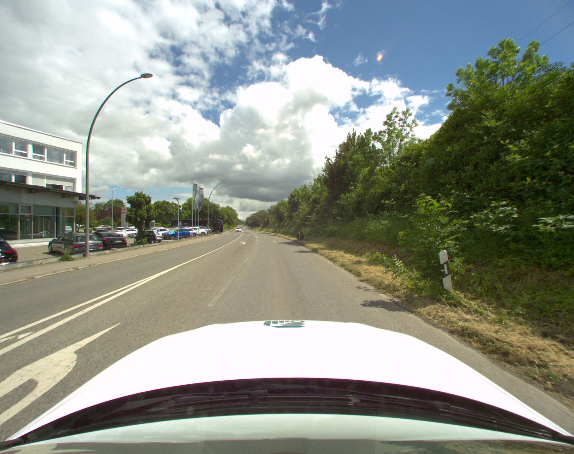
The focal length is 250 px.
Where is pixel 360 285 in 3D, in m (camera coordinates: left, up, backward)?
(-1.83, -1.44, -6.39)

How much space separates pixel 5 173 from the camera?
882 inches

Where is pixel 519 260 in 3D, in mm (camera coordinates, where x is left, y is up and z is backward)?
(-4449, -630, -4957)

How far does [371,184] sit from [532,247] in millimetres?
10798

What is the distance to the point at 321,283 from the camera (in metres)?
6.58

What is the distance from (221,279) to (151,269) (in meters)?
3.76

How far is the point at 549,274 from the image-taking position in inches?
168

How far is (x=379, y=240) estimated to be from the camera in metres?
11.0

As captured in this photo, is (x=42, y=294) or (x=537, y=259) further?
(x=42, y=294)

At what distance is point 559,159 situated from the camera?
516 centimetres

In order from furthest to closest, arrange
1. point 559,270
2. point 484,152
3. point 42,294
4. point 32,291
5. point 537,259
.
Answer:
point 484,152, point 32,291, point 42,294, point 537,259, point 559,270

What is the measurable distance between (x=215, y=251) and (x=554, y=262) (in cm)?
1543

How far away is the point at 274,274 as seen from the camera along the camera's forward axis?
795cm

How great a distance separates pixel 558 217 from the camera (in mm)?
4541

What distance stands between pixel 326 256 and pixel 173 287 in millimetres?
7627

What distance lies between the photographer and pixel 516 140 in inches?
274

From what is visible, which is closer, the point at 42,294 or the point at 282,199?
the point at 42,294

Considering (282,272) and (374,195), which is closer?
(282,272)

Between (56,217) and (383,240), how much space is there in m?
31.5

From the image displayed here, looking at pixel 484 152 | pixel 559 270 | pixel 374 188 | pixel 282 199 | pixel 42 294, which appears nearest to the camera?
pixel 559 270

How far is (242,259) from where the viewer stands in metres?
11.6

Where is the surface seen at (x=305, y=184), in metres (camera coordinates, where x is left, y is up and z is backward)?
(-3.03, 7.13, -42.81)

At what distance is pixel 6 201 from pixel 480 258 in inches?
1234
